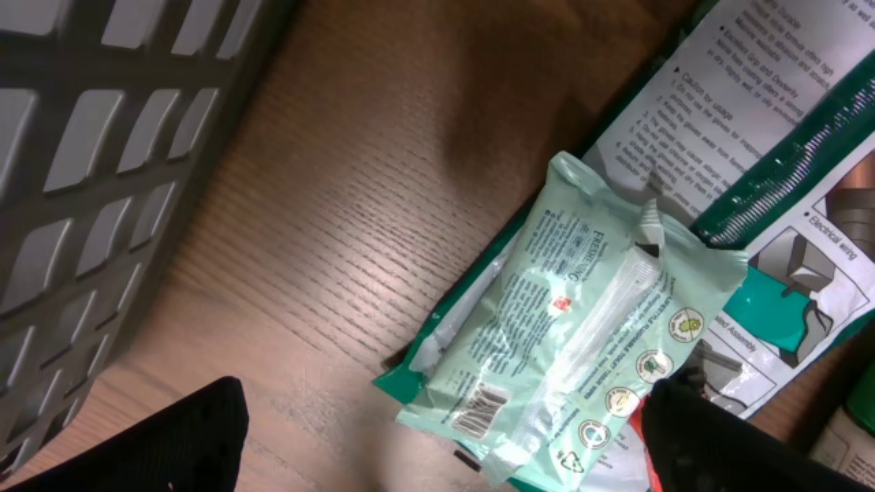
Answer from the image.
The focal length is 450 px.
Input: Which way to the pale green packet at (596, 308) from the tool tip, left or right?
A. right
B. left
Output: A.
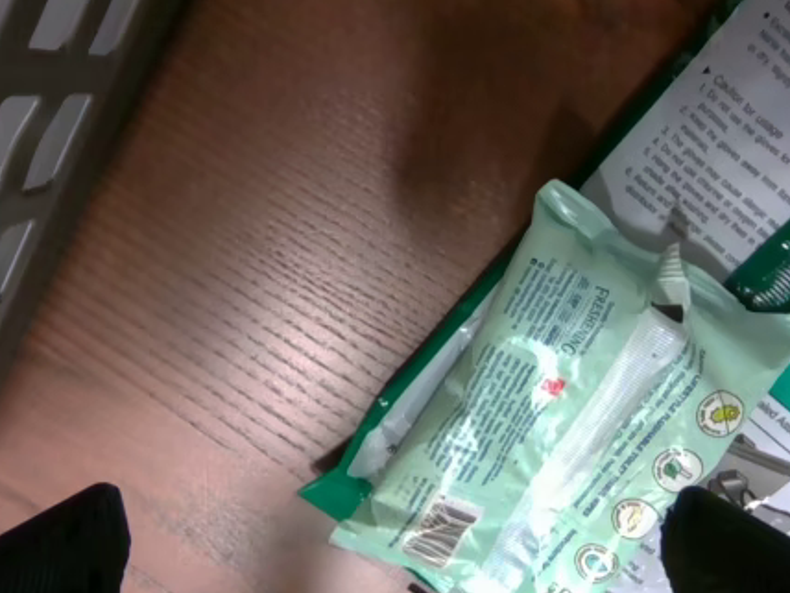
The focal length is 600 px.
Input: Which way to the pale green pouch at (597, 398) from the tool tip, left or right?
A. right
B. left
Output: A.
